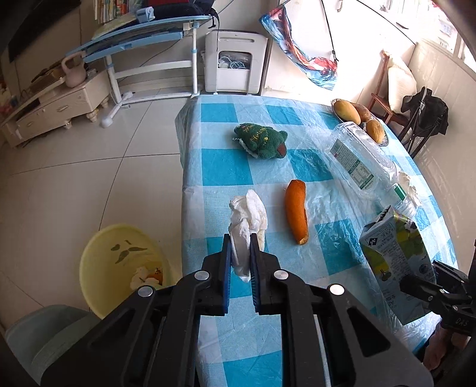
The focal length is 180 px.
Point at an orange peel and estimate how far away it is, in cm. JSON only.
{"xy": [296, 211], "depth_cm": 16.8}
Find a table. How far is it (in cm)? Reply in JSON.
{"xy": [208, 167], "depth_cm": 20.5}
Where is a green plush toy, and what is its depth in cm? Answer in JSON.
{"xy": [262, 141], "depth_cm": 20.6}
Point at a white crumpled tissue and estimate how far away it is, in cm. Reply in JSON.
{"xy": [248, 220], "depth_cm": 12.4}
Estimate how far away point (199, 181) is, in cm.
19.2
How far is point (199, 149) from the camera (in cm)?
21.7
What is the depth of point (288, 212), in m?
0.173
